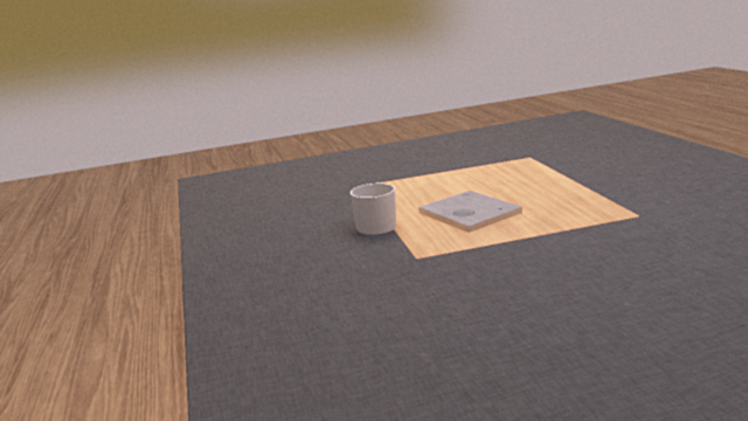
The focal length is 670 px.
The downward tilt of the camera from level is 20 deg.
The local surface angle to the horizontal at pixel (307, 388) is 0 deg.
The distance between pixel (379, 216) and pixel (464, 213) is 14 centimetres.
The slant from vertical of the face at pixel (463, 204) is 89 deg.
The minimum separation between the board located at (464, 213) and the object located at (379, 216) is 5 centimetres.
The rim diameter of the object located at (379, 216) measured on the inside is 7 centimetres.
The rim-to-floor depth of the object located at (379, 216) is 6 centimetres.
